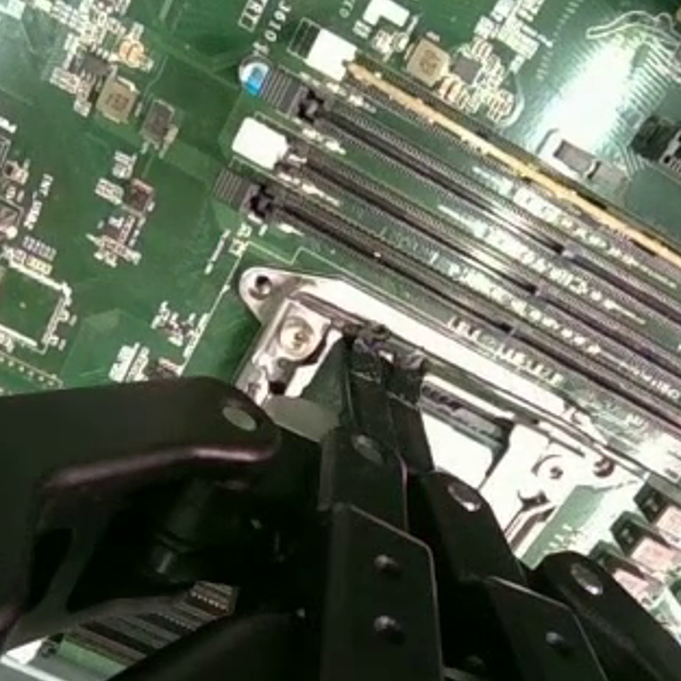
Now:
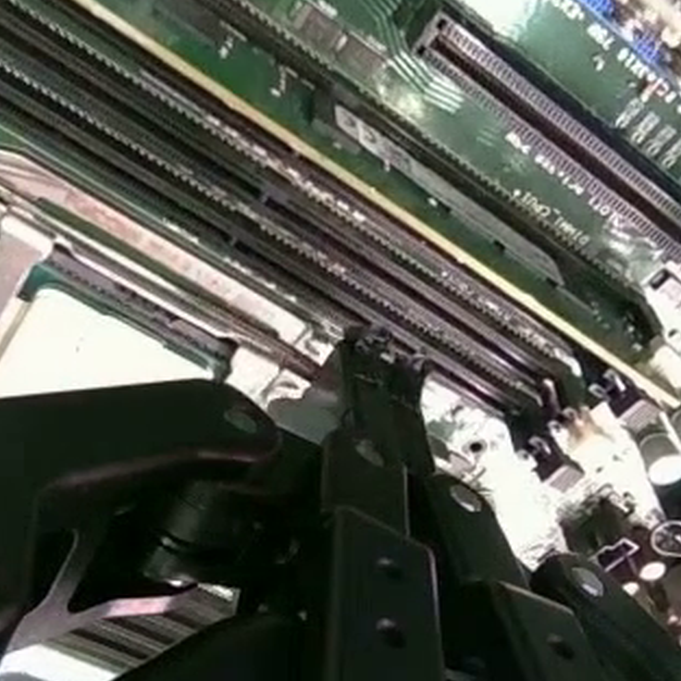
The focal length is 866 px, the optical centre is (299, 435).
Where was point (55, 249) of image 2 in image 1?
hidden
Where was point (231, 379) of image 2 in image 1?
[508, 454]
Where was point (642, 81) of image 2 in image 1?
out of view
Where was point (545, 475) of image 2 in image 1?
out of view
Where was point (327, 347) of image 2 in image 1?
[587, 418]
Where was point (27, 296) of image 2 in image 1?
hidden
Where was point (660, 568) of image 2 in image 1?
out of view
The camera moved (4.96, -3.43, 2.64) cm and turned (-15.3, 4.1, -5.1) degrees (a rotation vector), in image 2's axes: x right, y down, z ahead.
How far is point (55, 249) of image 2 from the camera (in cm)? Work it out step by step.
In image 1: hidden, so can't triangulate
Depth by eye ≈ 15.9 cm
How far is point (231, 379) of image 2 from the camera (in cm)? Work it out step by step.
In image 1: (508, 454)
Lens distortion: small
With the camera's turn undone = (508, 454) rotated by (15.3, -4.1, 5.1) degrees = (456, 236)
Disparity in x = 456 − 231 = 225 px
Pixels from centre = 456 − 299 = 157 px
Depth = (focal length × move right − pixels from centre × move ahead) ÷ disparity = (866 × 4.96 − 157 × 2.64) ÷ 225 = (4295.36 − 414.48) ÷ 225 = 3880.88 ÷ 225 = 17.2 cm
